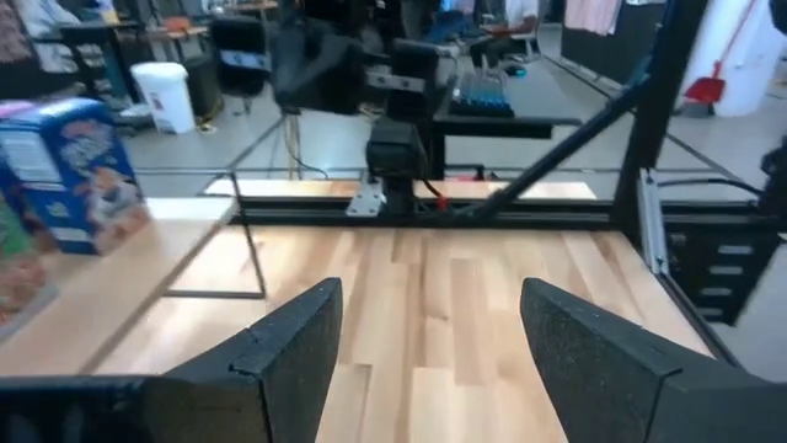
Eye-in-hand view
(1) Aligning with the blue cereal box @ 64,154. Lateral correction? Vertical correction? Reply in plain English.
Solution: To face the blue cereal box @ 64,154 head-on, the hand should translate 27.8 cm left and 0.1 cm up.
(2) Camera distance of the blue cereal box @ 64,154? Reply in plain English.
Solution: The depth of the blue cereal box @ 64,154 is 31.7 cm.
